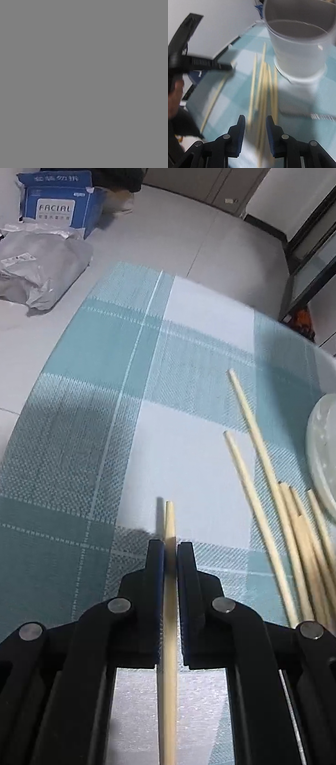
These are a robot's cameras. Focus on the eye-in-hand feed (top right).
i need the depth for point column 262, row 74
It's 8.2 in away.
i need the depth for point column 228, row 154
It's 2.4 in away.
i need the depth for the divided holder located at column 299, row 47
It's 3.9 in away.
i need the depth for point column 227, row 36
It's 37.3 in away.
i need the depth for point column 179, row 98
It's 5.4 in away.
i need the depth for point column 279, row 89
It's 7.1 in away.
